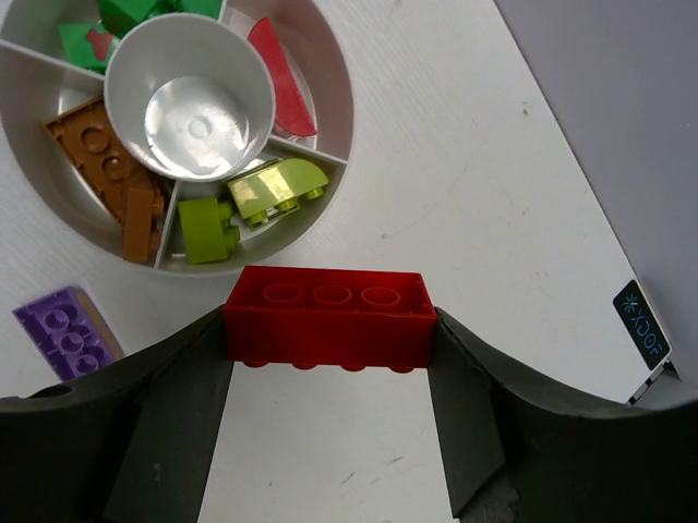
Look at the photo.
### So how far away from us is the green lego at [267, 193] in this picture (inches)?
8.3 in.

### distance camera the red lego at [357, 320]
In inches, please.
5.0 in.

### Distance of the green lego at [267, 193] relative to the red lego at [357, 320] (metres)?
0.106 m.

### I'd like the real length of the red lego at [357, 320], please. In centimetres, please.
6.4 cm.

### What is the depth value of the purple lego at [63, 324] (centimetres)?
24.9 cm.

